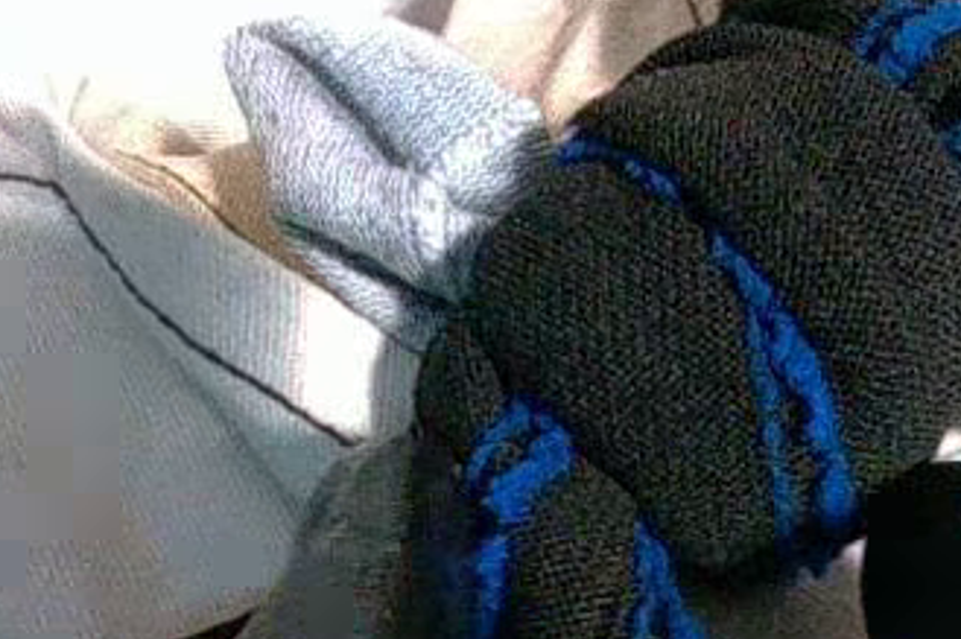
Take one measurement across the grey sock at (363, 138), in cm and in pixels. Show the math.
True span ≈ 2.4 cm
Edge pixels: (294, 238), (434, 37)
Span in the image = sqrt((434 - 294)^2 + (238 - 37)^2) = 245 px
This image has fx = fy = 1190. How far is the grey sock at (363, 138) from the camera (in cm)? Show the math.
Depth = focal length * true span / span in the image = 1190 * 2.4 / 245 = 11.7 cm
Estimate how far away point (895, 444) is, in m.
0.086
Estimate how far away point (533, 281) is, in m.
0.090
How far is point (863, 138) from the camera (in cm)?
8.5
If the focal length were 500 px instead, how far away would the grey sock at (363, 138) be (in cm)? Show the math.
Depth = focal length * true span / span in the image = 500 * 2.4 / 245 = 4.9 cm
